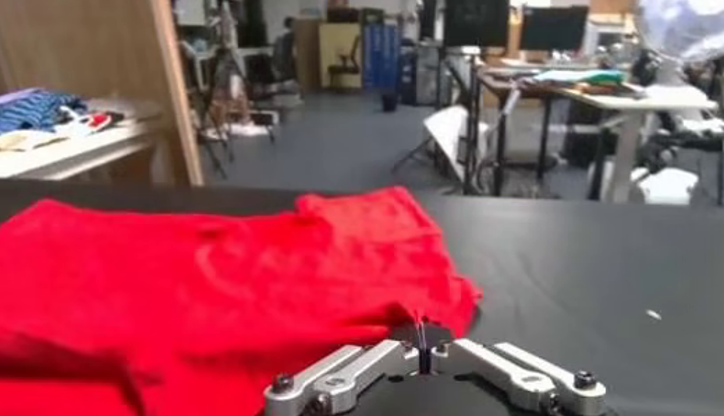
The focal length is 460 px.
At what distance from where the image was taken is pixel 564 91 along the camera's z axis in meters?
1.58

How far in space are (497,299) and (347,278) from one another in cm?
12.6

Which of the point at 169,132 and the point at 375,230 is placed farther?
the point at 169,132

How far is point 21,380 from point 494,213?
1.483 ft

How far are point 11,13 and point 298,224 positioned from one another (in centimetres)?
140.2

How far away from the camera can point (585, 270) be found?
15.96 inches

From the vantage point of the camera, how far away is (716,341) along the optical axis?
30.6cm

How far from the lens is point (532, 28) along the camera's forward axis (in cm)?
355.2

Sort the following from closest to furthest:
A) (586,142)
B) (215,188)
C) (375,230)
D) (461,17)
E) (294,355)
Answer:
(294,355) → (375,230) → (215,188) → (461,17) → (586,142)

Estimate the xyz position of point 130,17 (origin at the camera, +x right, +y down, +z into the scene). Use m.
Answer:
(-0.678, -0.559, 1.415)

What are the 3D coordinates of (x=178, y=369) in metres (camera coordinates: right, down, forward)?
(-0.109, 0.096, 0.278)

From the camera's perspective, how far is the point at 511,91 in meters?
1.99

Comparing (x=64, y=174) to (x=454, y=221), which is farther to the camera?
(x=64, y=174)

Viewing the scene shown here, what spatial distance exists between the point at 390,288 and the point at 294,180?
9.902 feet

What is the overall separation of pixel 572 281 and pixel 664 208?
9.48 inches

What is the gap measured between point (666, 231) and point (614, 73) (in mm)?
1384

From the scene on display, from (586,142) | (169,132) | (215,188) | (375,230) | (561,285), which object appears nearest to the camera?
(561,285)

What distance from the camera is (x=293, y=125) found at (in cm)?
505.6

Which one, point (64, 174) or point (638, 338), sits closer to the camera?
point (638, 338)

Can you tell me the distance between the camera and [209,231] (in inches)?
18.36

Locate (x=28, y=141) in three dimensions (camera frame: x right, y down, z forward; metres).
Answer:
(-0.617, -0.123, 0.900)

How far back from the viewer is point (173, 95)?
107.2cm

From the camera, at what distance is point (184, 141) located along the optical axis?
1.11m
